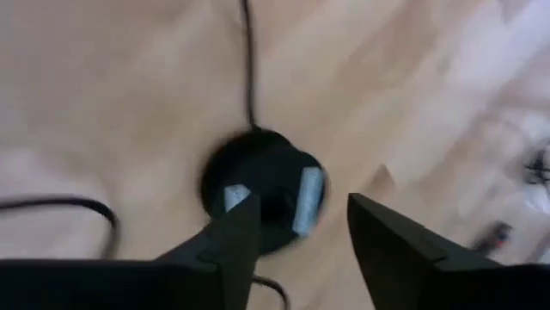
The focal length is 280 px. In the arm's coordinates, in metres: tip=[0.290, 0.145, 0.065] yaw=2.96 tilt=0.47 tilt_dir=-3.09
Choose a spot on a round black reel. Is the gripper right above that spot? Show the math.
Round black reel: at (259, 166)
Going straight down, the gripper lands at: (248, 168)
Gap right in the picture ≈ 0.006 m
Gap up in the picture ≈ 0.000 m
Picture right, in the arm's axes = (cos(yaw), sin(yaw)) = (cos(2.96), sin(2.96)) = (-0.984, 0.181)
Picture up, in the arm's axes = (-sin(yaw), cos(yaw)) = (-0.181, -0.984)
Move = gap right × picture right + gap up × picture up = 0.006 × (-0.984, 0.181) + 0.000 × (-0.181, -0.984) = (-0.006, 0.001) m
New position = tip + move = (0.290, 0.145) + (-0.006, 0.001) = (0.284, 0.146) m
Distance to move = √((-0.006)² + 0.001²) = 0.006 m
Lined up (within 0.02 m)? 0.006 < 0.02, so yes
